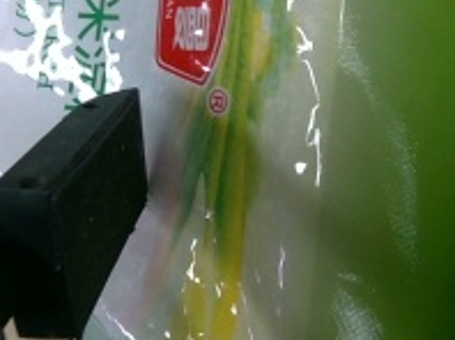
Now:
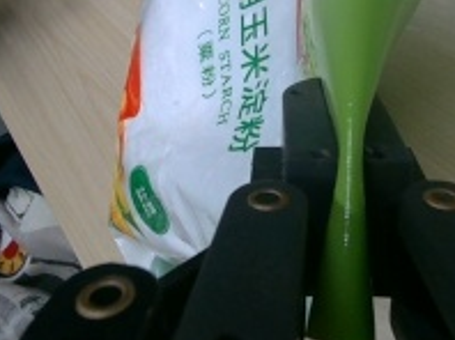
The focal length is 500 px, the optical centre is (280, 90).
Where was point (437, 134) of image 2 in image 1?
hidden
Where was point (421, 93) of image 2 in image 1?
out of view
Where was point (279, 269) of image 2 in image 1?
on the gripper
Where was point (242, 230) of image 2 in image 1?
on the gripper
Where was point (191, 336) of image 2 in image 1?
on the gripper
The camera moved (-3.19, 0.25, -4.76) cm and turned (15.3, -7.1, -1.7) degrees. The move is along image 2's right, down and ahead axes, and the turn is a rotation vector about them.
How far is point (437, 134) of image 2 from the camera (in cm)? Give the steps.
Match in image 1: hidden, so can't triangulate
Estimated depth ≈ 18.5 cm
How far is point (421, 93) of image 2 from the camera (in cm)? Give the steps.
Match in image 1: out of view, so can't triangulate
Estimated depth ≈ 19.3 cm
